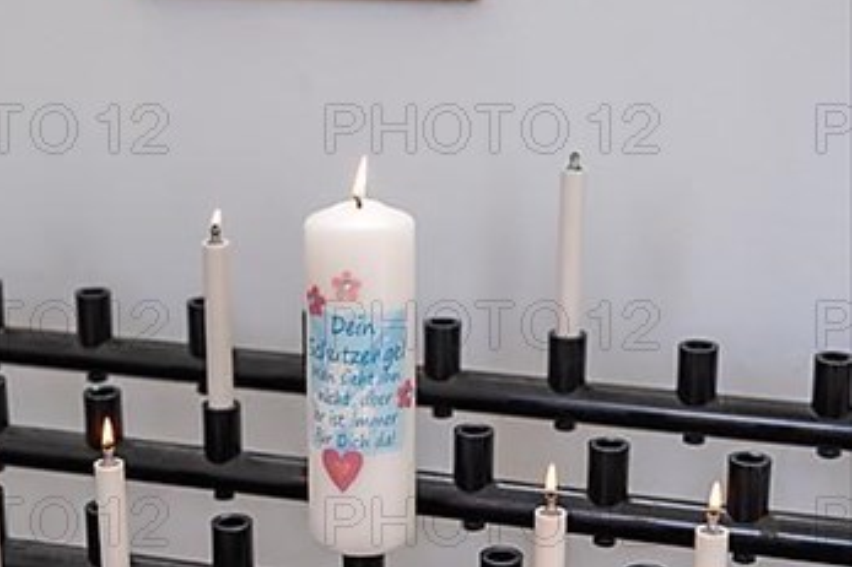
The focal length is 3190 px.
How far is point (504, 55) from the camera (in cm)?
207.9
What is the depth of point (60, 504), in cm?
231.6
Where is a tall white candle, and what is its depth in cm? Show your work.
Position in the image: (359, 374)
Endpoints: (359, 168), (364, 551)
Apparent size = sqrt((364 - 359)**2 + (551 - 168)**2) = 383 px
Physical size ~ 22.6 cm
Distance = focal length * physical size / apparent size = 3190 * 22.6 / 383 = 188.2 cm
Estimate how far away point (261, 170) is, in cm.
216.6
